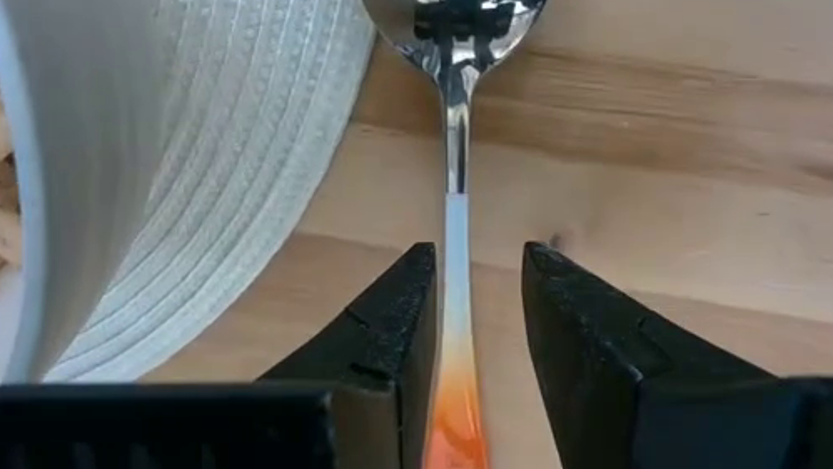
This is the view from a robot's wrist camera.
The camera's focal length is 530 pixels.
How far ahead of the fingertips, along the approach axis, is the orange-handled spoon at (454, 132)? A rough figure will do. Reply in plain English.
The fingertips would draw level with the orange-handled spoon at (454, 132) after a forward move of 16 millimetres.
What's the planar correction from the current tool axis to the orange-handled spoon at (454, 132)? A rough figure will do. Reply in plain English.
Aligning the claw with the orange-handled spoon at (454, 132) in the tool frame takes 10 millimetres to the left and 25 millimetres up.
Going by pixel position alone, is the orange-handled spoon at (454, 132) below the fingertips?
No.
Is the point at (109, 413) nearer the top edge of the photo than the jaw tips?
No.
